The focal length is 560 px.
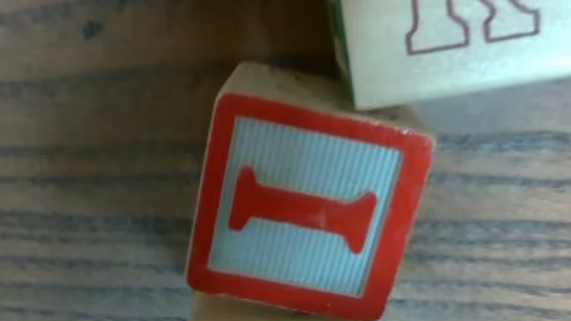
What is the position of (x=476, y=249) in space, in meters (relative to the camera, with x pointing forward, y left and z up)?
(0.110, -0.038, -0.018)

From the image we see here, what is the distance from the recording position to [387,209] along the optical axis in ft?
0.248

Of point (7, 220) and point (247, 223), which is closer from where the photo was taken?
point (247, 223)

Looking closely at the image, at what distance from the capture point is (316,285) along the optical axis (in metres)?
0.079

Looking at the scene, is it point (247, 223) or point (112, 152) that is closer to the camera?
point (247, 223)

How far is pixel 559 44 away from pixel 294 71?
4.3 cm

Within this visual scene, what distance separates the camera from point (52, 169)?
10.7cm

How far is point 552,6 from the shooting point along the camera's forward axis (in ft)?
0.223

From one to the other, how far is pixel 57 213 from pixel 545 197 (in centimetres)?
9.5

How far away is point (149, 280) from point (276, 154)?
54 mm

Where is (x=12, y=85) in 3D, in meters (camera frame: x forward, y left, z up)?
(0.103, 0.049, 0.014)

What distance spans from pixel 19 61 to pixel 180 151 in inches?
1.27

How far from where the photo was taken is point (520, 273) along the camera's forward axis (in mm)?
112

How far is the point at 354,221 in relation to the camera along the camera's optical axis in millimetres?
76

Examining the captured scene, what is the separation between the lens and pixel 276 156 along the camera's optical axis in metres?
0.074

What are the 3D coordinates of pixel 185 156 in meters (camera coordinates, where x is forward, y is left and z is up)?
(0.106, 0.019, 0.001)

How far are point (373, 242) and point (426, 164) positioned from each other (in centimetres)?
1.3

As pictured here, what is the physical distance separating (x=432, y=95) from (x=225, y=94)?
26 mm

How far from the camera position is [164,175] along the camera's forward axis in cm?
10.7

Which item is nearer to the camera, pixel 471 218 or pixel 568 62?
pixel 568 62

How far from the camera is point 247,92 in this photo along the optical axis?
0.074 metres
